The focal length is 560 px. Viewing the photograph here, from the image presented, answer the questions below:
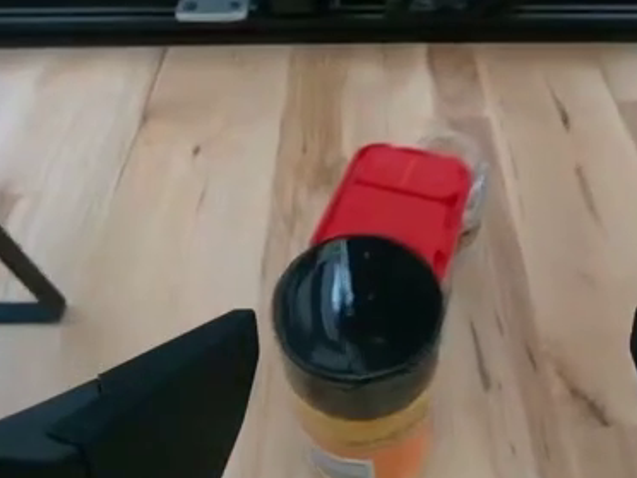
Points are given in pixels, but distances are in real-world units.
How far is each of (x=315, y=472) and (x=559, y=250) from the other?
164mm

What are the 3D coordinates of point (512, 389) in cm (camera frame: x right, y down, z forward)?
(8.6, 6.6, 23.4)

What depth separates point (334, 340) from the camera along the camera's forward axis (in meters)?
0.134

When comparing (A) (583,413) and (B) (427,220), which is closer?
(B) (427,220)

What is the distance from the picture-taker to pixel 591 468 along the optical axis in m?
0.210

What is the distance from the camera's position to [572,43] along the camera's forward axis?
40.1cm

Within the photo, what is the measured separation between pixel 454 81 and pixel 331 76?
87 mm

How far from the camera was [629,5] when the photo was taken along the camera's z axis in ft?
1.337

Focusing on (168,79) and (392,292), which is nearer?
(392,292)

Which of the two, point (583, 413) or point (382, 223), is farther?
point (583, 413)

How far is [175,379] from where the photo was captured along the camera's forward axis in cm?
7.8

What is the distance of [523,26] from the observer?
1.306ft

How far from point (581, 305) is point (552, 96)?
0.561ft

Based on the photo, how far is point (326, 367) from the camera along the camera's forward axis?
130 mm

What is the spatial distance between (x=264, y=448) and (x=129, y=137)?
0.732 ft

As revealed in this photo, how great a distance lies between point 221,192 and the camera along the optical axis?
1.081 feet

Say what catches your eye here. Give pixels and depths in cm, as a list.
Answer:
- orange jar [362, 370]: 12.9 cm

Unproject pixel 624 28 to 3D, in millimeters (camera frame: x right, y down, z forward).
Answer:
(234, -162, 392)
